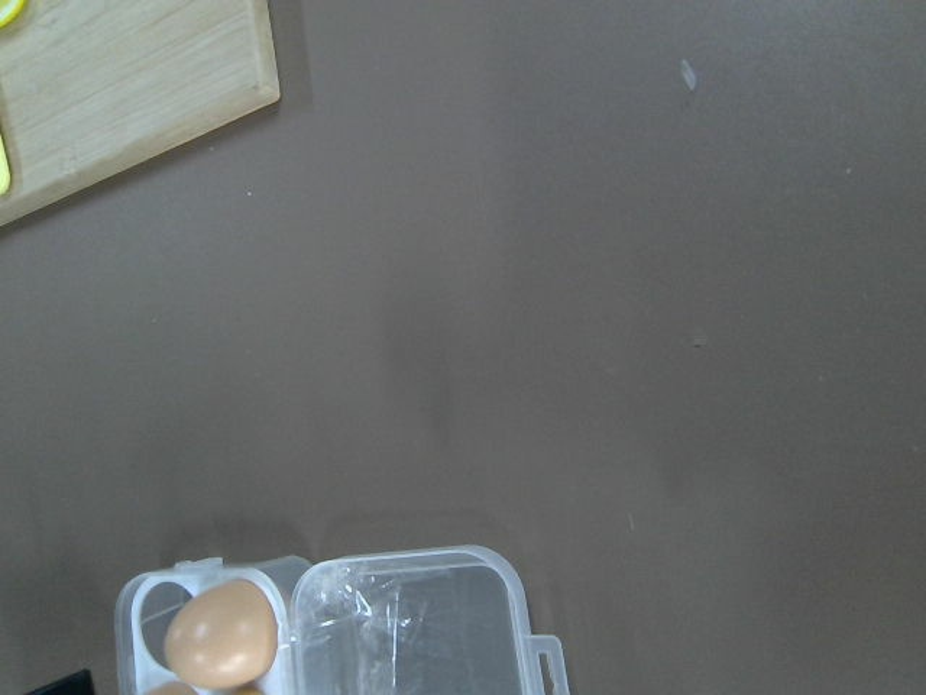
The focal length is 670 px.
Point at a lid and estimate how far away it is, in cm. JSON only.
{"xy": [423, 621], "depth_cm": 29.5}
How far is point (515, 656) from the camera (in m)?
0.277
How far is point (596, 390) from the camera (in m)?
0.273
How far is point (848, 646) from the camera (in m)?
0.231
